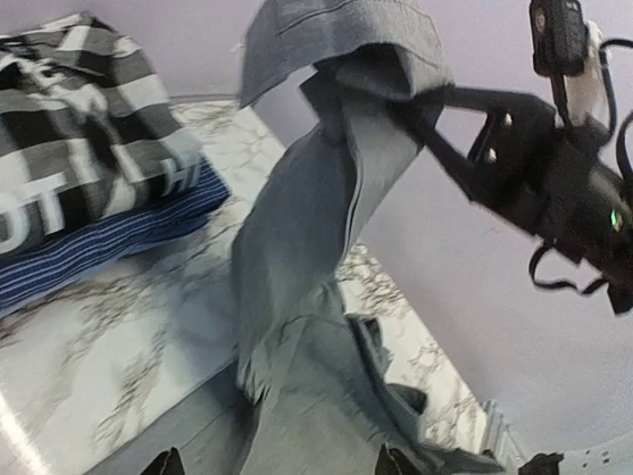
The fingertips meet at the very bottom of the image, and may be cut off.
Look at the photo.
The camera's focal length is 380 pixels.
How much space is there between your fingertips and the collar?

35.0 centimeters.

